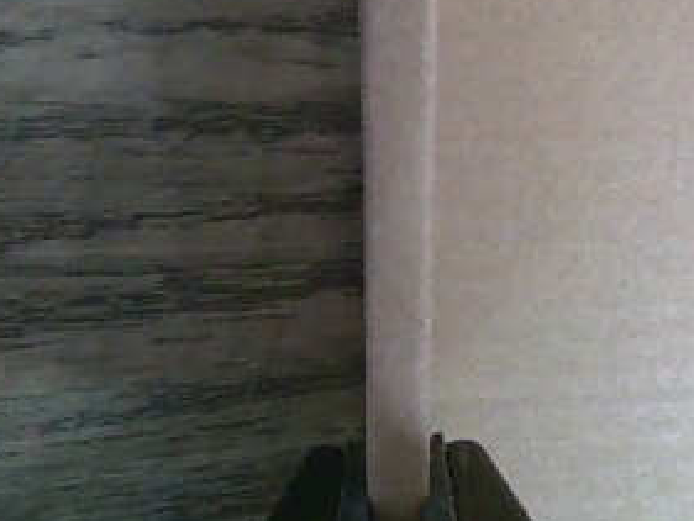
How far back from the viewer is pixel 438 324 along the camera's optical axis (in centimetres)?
11.6

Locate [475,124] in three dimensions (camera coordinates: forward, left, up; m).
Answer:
(0.111, -0.015, 0.016)

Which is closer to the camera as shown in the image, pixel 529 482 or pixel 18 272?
pixel 18 272

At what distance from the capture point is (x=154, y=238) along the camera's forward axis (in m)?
0.102

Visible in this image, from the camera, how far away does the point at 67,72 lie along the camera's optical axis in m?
0.096

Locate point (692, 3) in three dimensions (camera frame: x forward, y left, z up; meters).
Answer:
(0.112, -0.042, 0.031)

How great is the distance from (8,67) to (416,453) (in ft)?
0.175

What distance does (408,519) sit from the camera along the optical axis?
0.300ft

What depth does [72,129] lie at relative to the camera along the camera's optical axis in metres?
0.097

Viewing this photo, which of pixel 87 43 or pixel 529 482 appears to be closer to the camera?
pixel 87 43

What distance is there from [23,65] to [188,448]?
0.143 ft

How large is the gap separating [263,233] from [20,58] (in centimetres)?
3.1

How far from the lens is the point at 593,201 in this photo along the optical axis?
0.115 metres

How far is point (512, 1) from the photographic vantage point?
0.109 m

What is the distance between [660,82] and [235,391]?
0.061 meters

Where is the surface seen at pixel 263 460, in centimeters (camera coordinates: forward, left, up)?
(11.0, 0.9, -2.2)

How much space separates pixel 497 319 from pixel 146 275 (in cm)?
4.2

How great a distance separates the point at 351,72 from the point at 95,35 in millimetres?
28

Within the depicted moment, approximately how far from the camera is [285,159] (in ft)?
0.346

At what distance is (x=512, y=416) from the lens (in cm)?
11.9
